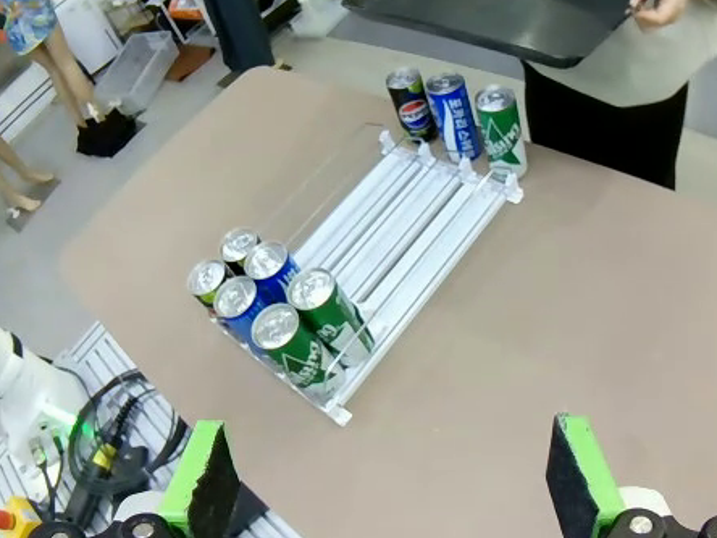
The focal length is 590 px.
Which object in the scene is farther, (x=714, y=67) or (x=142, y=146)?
(x=142, y=146)

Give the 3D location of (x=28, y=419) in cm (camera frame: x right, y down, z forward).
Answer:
(-57.5, 26.3, 88.2)

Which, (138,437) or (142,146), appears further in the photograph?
(142,146)

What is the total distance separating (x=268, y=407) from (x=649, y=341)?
44.8 cm

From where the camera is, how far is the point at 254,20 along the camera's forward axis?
2.49 m

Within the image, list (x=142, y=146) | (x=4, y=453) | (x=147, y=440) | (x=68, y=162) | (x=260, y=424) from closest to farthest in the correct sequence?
(x=260, y=424) < (x=147, y=440) < (x=4, y=453) < (x=142, y=146) < (x=68, y=162)

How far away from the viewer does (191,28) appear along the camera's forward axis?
3.37 m

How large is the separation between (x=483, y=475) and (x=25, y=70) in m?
4.28

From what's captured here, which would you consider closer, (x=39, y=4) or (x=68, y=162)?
(x=39, y=4)

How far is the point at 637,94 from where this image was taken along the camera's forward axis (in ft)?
2.66

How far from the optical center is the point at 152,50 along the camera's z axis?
3.15 metres

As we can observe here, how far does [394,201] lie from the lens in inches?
32.07

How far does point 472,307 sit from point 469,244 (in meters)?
0.09

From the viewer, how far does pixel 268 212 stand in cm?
90.0

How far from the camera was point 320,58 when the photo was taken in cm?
281.8

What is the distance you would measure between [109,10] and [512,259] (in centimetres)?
397.6

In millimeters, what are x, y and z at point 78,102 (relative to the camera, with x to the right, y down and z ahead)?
(-1512, -865, 2798)

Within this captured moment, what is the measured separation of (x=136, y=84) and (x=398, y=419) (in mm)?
2902

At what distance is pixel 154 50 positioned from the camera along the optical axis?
3.12 meters

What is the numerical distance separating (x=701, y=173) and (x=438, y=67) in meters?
1.24

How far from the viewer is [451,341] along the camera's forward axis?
662 millimetres

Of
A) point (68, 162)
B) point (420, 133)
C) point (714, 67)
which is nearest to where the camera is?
point (420, 133)

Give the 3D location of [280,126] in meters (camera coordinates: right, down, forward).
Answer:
(-0.143, -0.254, 1.024)
